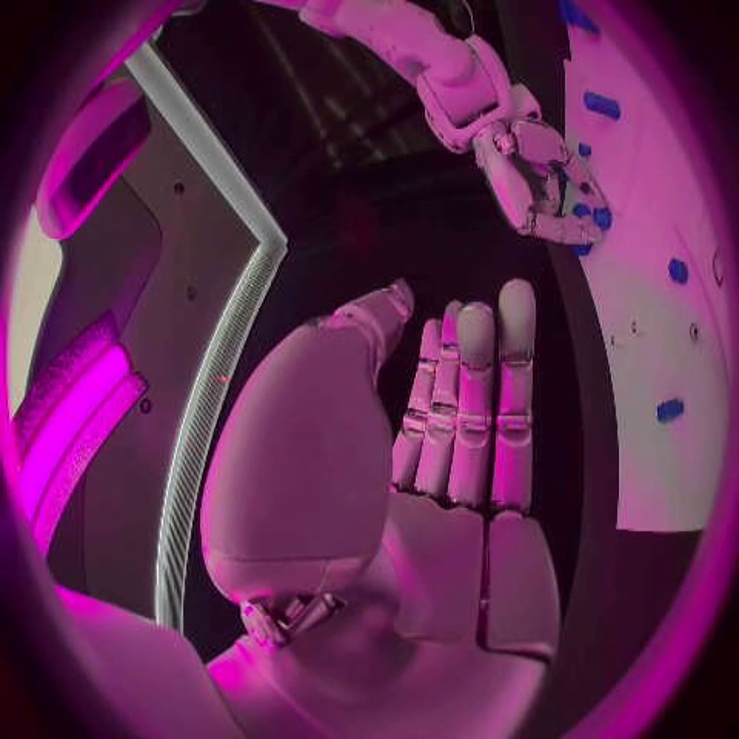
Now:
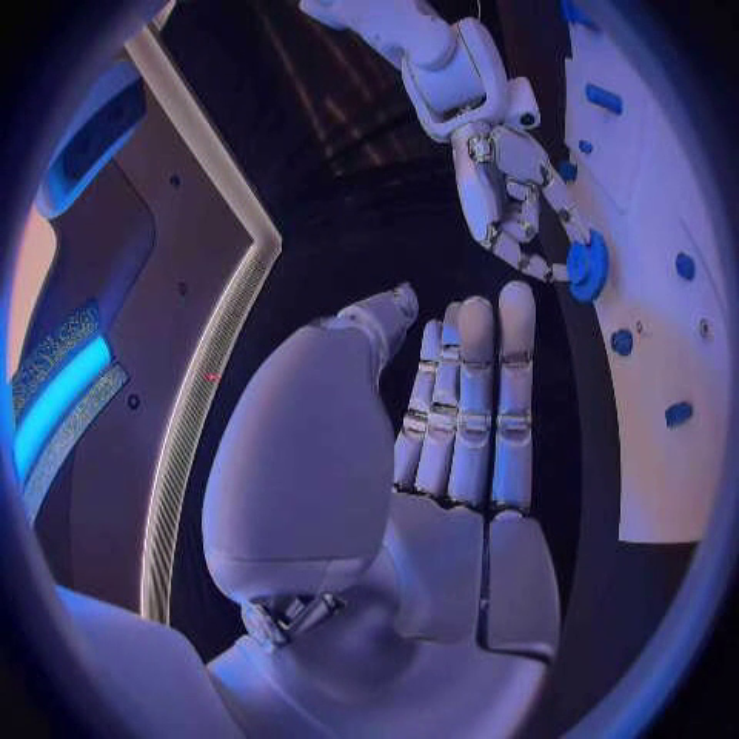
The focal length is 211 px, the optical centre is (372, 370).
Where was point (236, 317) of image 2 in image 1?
[244, 318]
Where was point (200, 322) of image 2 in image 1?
[210, 325]
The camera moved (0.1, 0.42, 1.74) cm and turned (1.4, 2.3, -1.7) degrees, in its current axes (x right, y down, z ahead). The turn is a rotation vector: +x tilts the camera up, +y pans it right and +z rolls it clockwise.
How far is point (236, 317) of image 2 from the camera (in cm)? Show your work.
Same point in image 1: (244, 318)
Lens distortion: too large to triangulate
Estimated depth ≈ 137.5 cm
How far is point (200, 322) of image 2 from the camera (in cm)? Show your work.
Same point in image 1: (210, 325)
Lens distortion: too large to triangulate
Estimated depth ≈ 115.6 cm
